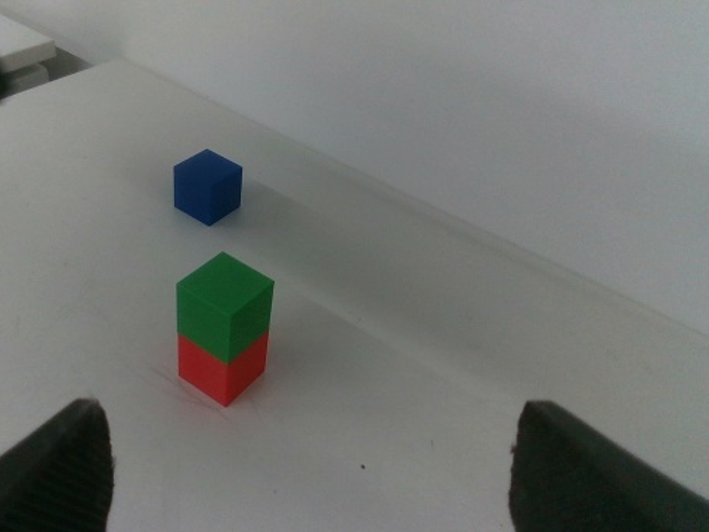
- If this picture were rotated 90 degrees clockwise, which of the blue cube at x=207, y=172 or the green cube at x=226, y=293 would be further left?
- the green cube
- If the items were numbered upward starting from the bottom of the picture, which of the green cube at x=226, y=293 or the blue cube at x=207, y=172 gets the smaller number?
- the green cube
